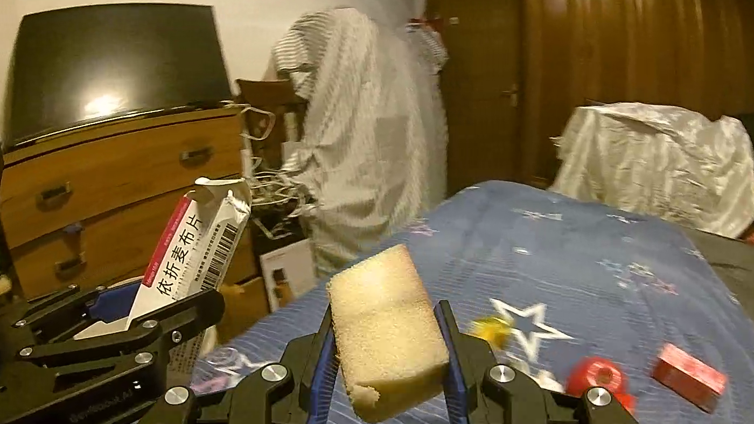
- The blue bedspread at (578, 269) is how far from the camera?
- 64.2 cm.
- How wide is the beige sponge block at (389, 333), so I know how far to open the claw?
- 3.1 cm.
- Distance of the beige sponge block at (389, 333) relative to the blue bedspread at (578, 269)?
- 68.8 cm.
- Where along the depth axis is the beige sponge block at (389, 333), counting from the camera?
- 9.5 cm.
